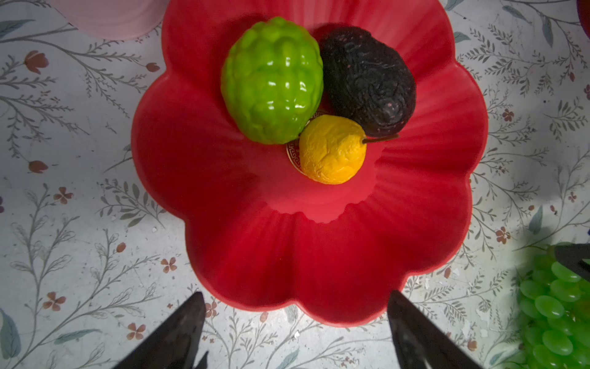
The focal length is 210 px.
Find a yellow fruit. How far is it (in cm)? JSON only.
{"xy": [332, 149], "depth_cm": 14.1}
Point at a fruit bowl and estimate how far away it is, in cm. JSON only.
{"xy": [289, 240], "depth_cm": 17.6}
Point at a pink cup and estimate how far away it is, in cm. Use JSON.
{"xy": [111, 19], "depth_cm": 15.0}
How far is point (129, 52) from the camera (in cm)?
16.8
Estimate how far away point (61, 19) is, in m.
0.160
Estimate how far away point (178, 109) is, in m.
0.138
